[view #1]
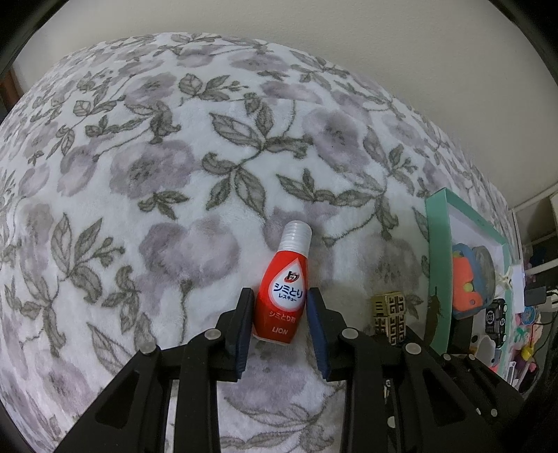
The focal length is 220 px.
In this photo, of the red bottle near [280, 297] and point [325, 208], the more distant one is point [325, 208].
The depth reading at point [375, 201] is 6.9 inches.
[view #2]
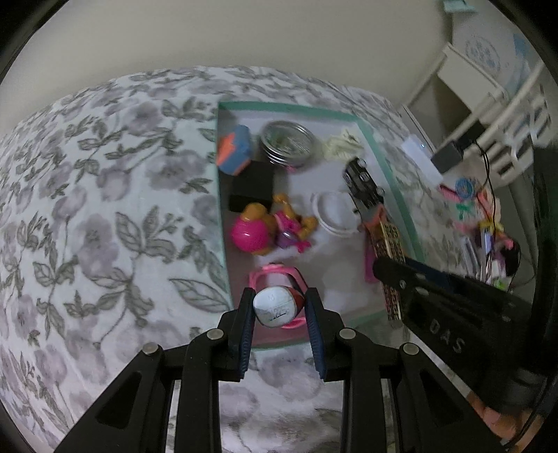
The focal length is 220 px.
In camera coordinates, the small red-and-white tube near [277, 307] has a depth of 4.2 inches.
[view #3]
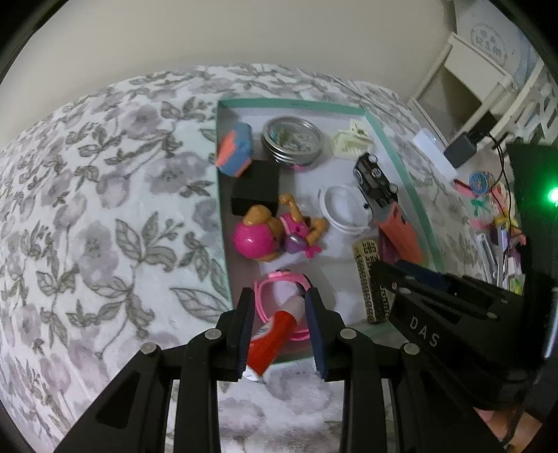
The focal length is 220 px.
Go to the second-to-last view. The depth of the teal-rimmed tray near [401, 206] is 10.0 inches.
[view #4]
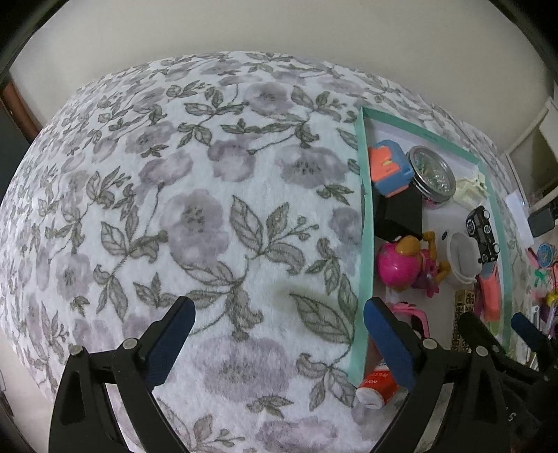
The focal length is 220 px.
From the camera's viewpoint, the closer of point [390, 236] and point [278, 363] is point [278, 363].
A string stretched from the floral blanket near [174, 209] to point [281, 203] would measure 4.0 inches.
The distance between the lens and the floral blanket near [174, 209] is 7.3 inches.
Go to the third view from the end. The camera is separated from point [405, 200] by 11.7 inches.
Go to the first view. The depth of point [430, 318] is 5.9 inches.
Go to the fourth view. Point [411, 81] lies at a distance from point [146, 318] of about 22.9 inches.
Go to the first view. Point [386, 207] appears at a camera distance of 7.0 inches.
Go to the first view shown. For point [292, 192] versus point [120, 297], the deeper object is point [292, 192].
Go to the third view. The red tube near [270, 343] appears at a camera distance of 4.9 inches.
